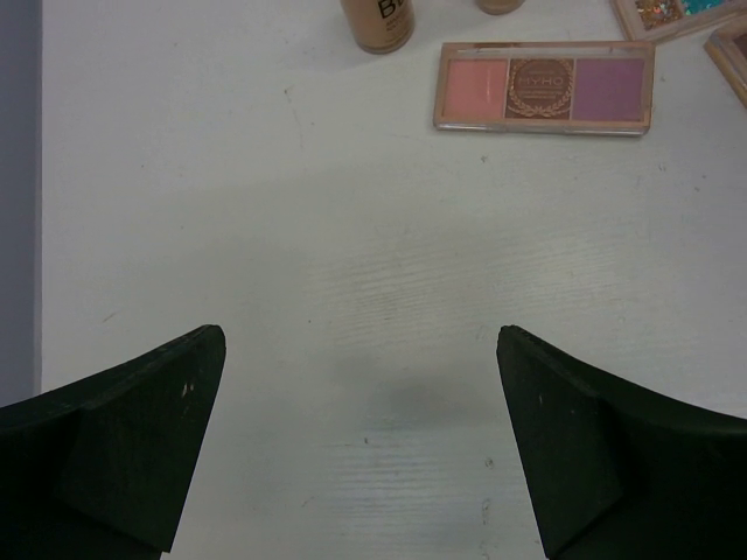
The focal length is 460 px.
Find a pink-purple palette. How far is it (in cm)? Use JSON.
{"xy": [543, 88], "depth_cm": 23.1}
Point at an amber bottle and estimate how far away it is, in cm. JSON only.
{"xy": [376, 23], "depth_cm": 23.5}
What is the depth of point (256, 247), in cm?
26.1
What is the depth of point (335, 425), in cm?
23.7
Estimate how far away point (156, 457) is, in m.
0.106
